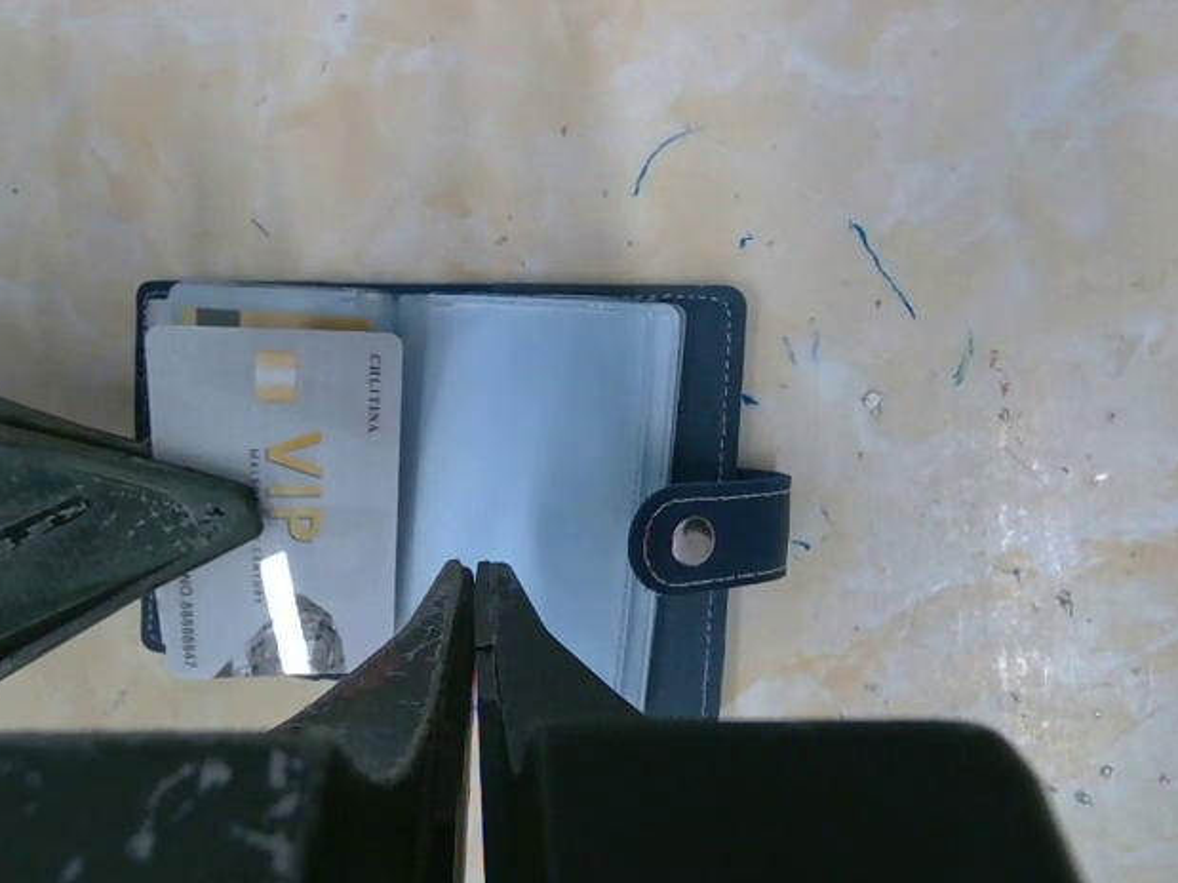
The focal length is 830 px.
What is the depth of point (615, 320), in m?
0.182
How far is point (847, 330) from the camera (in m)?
0.179
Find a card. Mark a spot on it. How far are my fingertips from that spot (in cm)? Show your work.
Where the fingertips would meet: pixel (481, 576), depth ≈ 14.9 cm
Card: pixel (274, 400), depth ≈ 18.3 cm
Forward = object depth - fingertip depth = 18.3 - 14.9 = 3.4 cm
Right of the fingertips ≈ -4.7 cm
Down from the fingertips ≈ -3.4 cm
Straight-line distance = √(forward² + right² + down²) = √(3.4² + (-4.7)² + (-3.4)²) = 6.7 cm
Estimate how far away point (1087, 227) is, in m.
0.164
